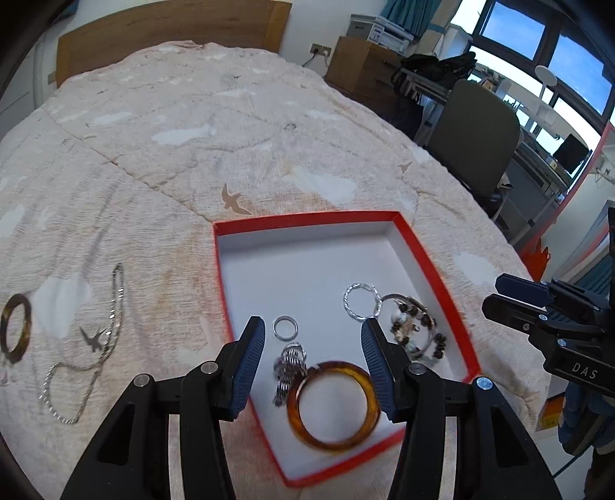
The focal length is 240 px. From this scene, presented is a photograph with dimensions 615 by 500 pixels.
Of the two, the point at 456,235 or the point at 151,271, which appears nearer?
the point at 151,271

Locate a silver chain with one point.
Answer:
[84,368]

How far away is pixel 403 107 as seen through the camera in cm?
129.9

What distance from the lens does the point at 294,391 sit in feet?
0.505

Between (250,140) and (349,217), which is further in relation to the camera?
(250,140)

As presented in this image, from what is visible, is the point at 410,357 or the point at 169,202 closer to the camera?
the point at 410,357

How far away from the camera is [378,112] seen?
1468 mm

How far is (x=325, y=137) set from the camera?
42.9 cm

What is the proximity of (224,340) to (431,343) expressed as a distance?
0.200 m

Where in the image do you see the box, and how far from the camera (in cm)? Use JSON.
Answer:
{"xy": [427, 269], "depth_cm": 23.7}

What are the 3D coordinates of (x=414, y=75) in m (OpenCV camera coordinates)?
(0.621, -1.131, 1.000)

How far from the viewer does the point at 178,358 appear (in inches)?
5.62

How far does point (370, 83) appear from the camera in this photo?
4.091ft

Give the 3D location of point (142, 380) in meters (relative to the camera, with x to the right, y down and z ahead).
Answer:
(-0.060, 0.042, 0.060)

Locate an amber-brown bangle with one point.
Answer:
[333,405]

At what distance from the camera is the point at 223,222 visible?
182 mm

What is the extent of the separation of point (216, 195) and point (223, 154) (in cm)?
10.7

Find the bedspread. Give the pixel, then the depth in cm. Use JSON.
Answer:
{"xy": [191, 134], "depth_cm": 32.8}

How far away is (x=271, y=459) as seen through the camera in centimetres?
10.7

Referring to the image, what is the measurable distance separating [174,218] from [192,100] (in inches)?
17.80

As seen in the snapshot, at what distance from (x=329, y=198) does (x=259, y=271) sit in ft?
0.462
